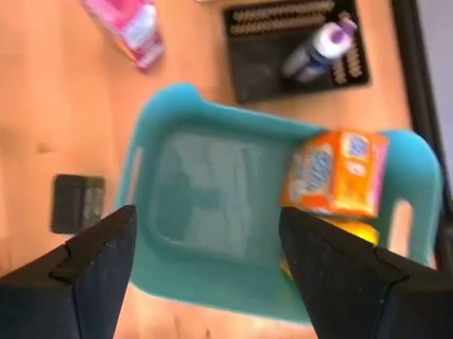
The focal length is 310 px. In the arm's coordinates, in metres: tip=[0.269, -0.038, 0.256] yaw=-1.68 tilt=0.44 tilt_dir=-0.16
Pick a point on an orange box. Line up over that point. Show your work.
Orange box: at (333, 180)
Going straight down, the gripper lands at: (185, 200)
Error right in the image ≈ 0.123 m
Error up in the image ≈ 0.019 m
Image right, in the arm's axes = (cos(yaw), sin(yaw)) = (cos(-1.68), sin(-1.68)) = (-0.109, -0.994)
Image up, in the arm's axes = (-sin(yaw), cos(yaw)) = (0.994, -0.109)
Move = error right * image right + error up * image up = 0.123 * (-0.109, -0.994) + 0.019 * (0.994, -0.109) = (0.005, -0.124) m
Target = tip + move = (0.269, -0.038) + (0.005, -0.124) = (0.274, -0.162) m
Distance to move = sqrt(0.005^2 + (-0.124)^2) = 0.124 m
Lined up before moving (within 0.02 m)? 0.124 >= 0.02, so no
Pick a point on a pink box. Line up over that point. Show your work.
Pink box: at (125, 17)
Going straight down, the gripper lands at: (185, 200)
Error right in the image ≈ -0.056 m
Error up in the image ≈ 0.159 m
Image right, in the arm's axes = (cos(yaw), sin(yaw)) = (cos(-1.68), sin(-1.68)) = (-0.109, -0.994)
Image up, in the arm's axes = (-sin(yaw), cos(yaw)) = (0.994, -0.109)
Move = error right * image right + error up * image up = -0.056 * (-0.109, -0.994) + 0.159 * (0.994, -0.109) = (0.164, 0.038) m
Target = tip + move = (0.269, -0.038) + (0.164, 0.038) = (0.433, 0.000) m
Distance to move = sqrt(0.164^2 + 0.038^2) = 0.168 m
Lined up before moving (within 0.02 m)? 0.168 >= 0.02, so no
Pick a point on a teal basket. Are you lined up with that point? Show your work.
Teal basket: at (209, 152)
Going straight down, the gripper lands at: (185, 200)
Error right in the image ≈ 0.029 m
Error up in the image ≈ 0.058 m
Image right, in the arm's axes = (cos(yaw), sin(yaw)) = (cos(-1.68), sin(-1.68)) = (-0.109, -0.994)
Image up, in the arm's axes = (-sin(yaw), cos(yaw)) = (0.994, -0.109)
Move = error right * image right + error up * image up = 0.029 * (-0.109, -0.994) + 0.058 * (0.994, -0.109) = (0.054, -0.035) m
Target = tip + move = (0.269, -0.038) + (0.054, -0.035) = (0.323, -0.073) m
Distance to move = sqrt(0.054^2 + (-0.035)^2) = 0.064 m
Lined up (within 0.02 m)? 0.064 >= 0.02, so no
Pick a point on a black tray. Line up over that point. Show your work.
Black tray: at (269, 27)
Going straight down, the gripper lands at: (185, 200)
Error right in the image ≈ 0.103 m
Error up in the image ≈ 0.211 m
Image right, in the arm's axes = (cos(yaw), sin(yaw)) = (cos(-1.68), sin(-1.68)) = (-0.109, -0.994)
Image up, in the arm's axes = (-sin(yaw), cos(yaw)) = (0.994, -0.109)
Move = error right * image right + error up * image up = 0.103 * (-0.109, -0.994) + 0.211 * (0.994, -0.109) = (0.199, -0.125) m
Target = tip + move = (0.269, -0.038) + (0.199, -0.125) = (0.468, -0.163) m
Distance to move = sqrt(0.199^2 + (-0.125)^2) = 0.235 m
Lined up before moving (within 0.02 m)? 0.235 >= 0.02, so no
